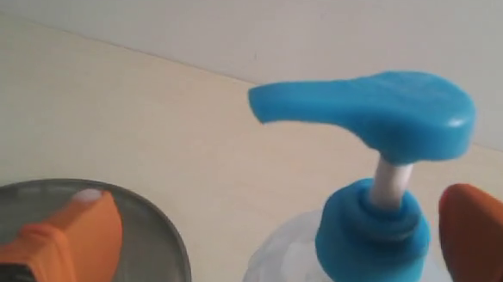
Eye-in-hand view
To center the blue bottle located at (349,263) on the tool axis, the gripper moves 1.9 cm right and 0.9 cm down.
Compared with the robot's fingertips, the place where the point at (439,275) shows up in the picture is lower.
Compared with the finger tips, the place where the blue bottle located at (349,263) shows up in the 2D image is lower.
